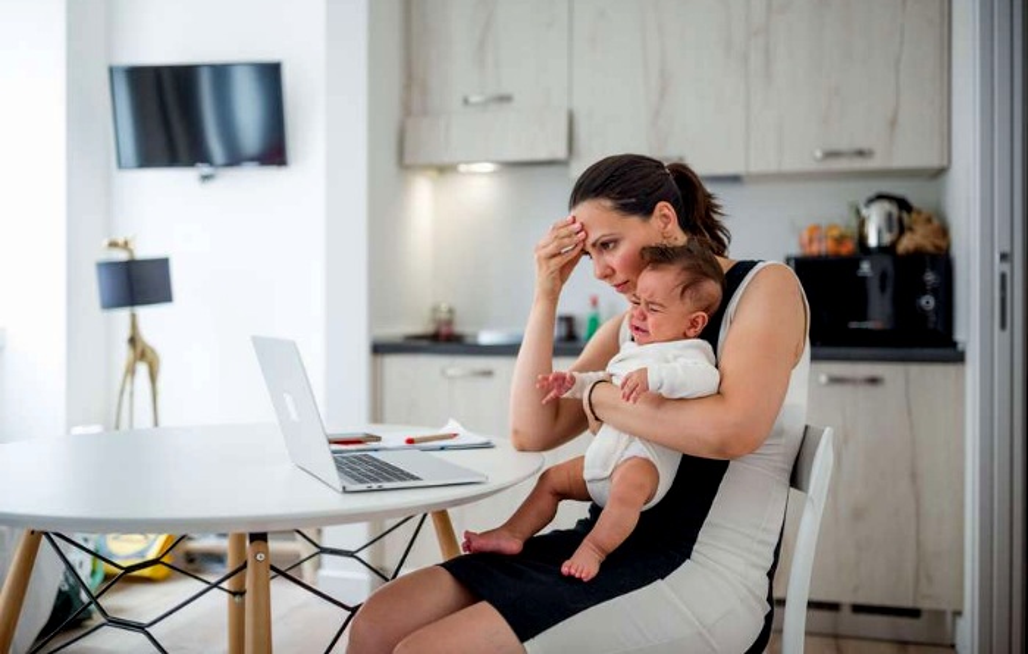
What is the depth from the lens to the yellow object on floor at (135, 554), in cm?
363.1
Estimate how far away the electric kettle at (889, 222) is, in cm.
334.2
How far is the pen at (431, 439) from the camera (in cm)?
201.8
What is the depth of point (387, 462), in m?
1.581
